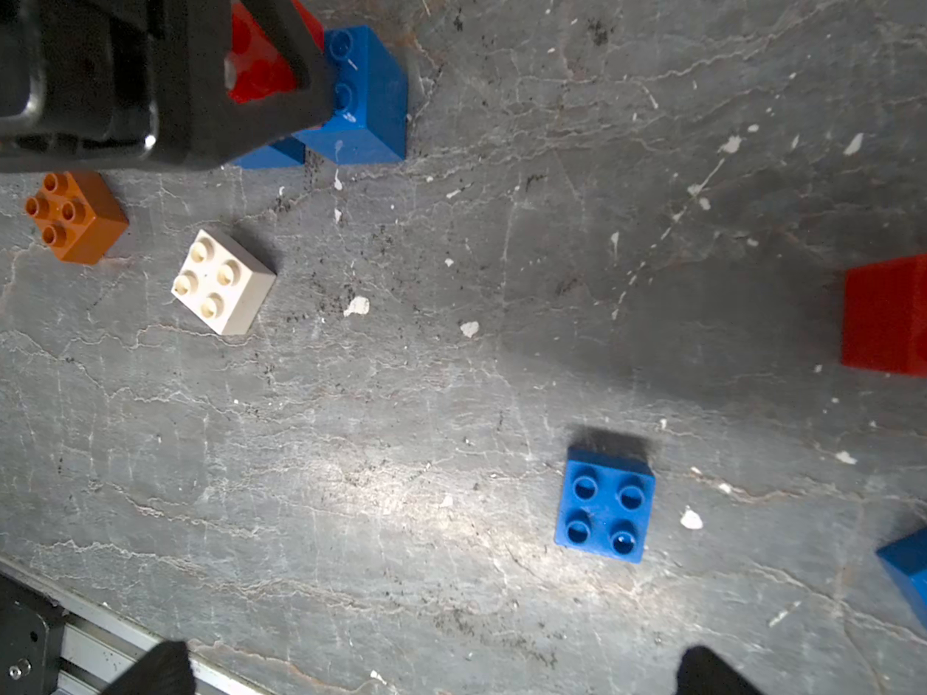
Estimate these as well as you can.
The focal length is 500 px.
Question: The small blue brick at <605, 505> doesn't move. Which way, right or left, does the orange-brown brick at <76, 216> need to travel in the image to reach it?
(A) left
(B) right
Answer: (B)

Question: Which lateral side of the white brick at <221, 281>, as seen in the photo, are the fingertips on?
(A) right
(B) left
Answer: (A)

Question: To get the small blue brick at <605, 505> to the white brick at <221, 281>, which way does it have to go in the frame: down or up?
(A) down
(B) up
Answer: (B)

